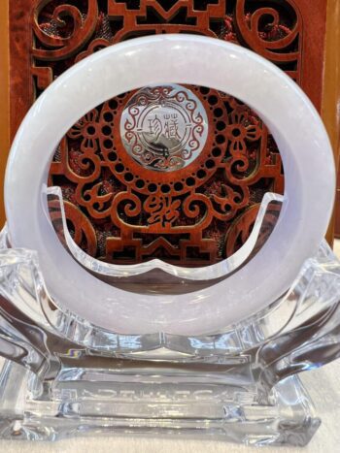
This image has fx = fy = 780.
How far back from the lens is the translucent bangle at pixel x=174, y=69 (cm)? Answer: Roughly 16.5cm.
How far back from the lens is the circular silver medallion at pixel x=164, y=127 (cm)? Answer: Roughly 24.9cm.
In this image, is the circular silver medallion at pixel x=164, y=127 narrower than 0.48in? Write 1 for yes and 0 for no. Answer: 0
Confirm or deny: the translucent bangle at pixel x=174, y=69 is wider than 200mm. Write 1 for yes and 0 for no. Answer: 0
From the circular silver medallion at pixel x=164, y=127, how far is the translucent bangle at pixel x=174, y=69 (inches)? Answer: Roughly 3.3in.
